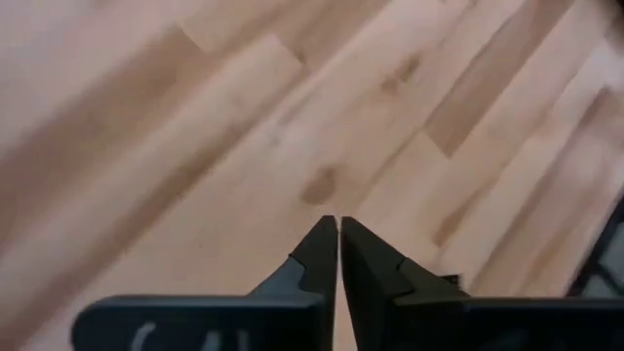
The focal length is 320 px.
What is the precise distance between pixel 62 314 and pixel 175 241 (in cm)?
7.4

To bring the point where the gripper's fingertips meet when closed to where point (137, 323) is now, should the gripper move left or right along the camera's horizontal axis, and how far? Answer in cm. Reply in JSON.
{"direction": "left", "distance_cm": 3.0}

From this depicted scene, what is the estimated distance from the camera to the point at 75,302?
190 mm

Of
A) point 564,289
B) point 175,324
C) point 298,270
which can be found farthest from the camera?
point 564,289

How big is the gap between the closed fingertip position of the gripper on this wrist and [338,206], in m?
0.14

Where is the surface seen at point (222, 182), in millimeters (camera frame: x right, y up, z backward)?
(-64, -3, -222)

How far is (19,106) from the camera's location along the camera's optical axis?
0.618 feet

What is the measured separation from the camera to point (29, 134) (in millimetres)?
189

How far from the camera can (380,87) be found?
0.27 metres

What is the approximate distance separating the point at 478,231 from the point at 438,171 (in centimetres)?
6.9

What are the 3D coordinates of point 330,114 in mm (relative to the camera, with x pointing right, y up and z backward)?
(12, 50, -250)

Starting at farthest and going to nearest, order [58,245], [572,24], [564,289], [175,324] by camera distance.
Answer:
[572,24] > [564,289] > [58,245] > [175,324]

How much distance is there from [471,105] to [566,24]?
0.577 ft

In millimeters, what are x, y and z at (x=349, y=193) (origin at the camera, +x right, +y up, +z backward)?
(28, -12, -250)

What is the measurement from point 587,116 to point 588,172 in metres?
0.06

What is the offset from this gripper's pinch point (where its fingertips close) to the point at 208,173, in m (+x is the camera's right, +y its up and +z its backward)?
(-0.084, 0.023, -0.110)

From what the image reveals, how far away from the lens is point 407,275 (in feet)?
0.22

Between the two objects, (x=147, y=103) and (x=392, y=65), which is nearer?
(x=147, y=103)

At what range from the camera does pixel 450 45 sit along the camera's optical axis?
0.29 metres

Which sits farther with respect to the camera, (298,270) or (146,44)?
(146,44)

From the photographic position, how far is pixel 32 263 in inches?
7.29

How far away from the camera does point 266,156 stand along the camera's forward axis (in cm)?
23.3

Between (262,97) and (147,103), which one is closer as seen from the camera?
(147,103)

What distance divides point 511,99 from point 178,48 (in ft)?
1.00

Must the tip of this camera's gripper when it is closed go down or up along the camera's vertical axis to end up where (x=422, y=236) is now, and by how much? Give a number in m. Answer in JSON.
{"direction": "down", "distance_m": 0.030}

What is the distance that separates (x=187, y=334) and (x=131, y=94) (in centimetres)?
21.6

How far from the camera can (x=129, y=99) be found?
20.7 cm
